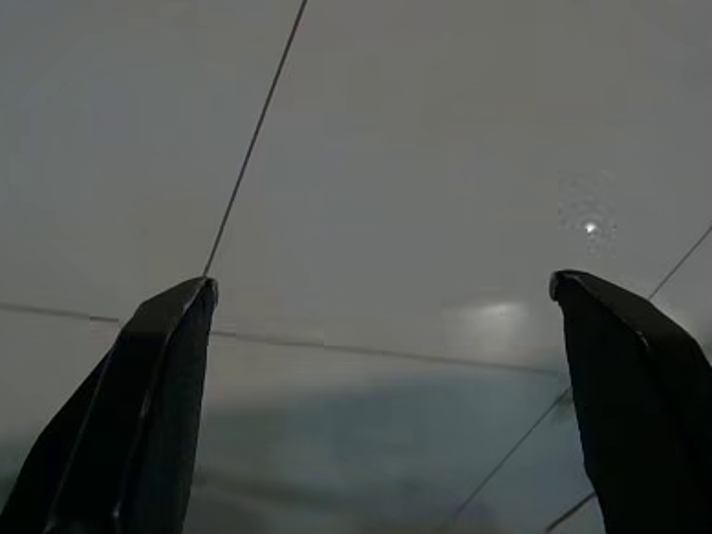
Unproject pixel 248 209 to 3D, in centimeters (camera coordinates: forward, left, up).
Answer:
(77.7, 11.4, 6.1)

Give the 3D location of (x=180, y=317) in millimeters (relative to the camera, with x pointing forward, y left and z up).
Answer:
(94, 22, -6)

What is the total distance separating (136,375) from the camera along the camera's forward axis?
83 millimetres

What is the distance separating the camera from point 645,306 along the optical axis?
3.88 inches

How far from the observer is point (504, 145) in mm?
793

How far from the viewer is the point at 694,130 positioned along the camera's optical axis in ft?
2.75

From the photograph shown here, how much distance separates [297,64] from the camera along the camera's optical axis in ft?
2.20

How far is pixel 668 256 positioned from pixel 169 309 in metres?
0.98

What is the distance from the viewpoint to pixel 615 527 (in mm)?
96

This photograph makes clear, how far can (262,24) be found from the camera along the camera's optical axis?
25.06 inches

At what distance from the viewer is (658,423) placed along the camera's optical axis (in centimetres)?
8.5

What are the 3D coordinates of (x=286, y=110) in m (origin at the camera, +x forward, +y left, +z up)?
(0.701, 0.067, 0.151)

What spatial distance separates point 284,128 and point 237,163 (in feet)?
0.20

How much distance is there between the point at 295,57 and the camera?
2.180 ft

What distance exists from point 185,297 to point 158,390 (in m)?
0.02
